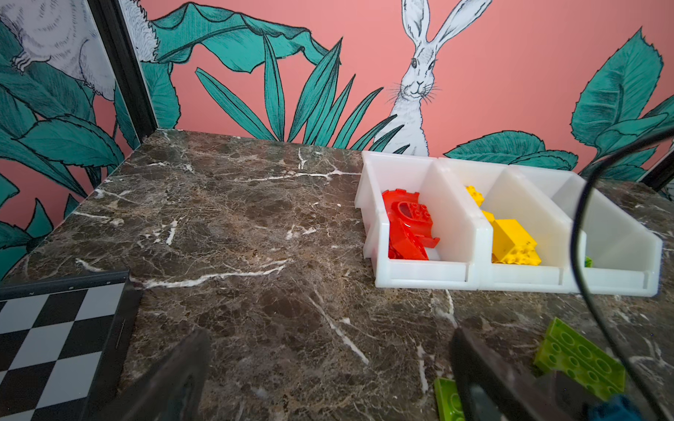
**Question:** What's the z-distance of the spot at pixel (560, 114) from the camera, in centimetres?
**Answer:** 55.4

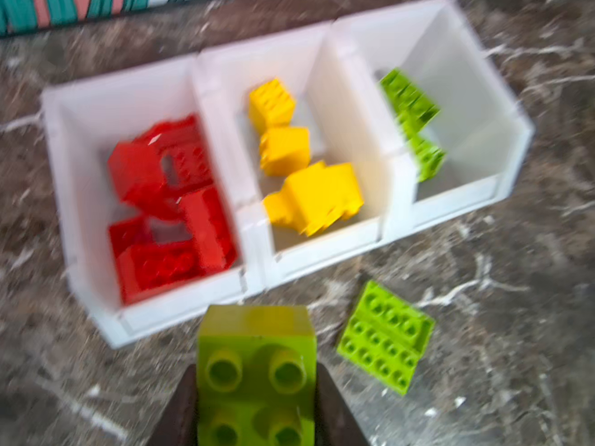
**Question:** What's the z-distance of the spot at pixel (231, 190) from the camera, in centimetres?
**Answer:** 20.7

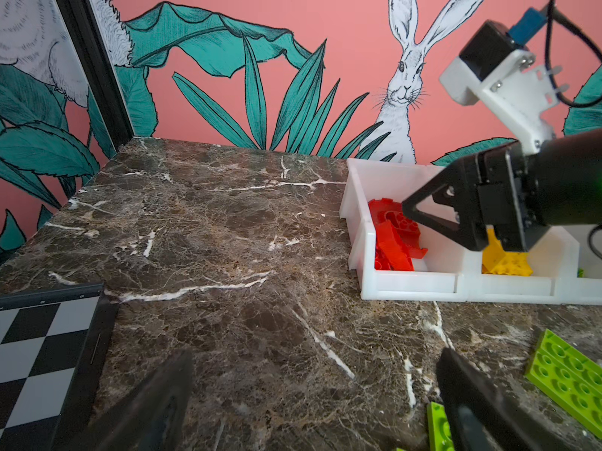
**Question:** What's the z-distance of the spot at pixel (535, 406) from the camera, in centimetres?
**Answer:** 23.3

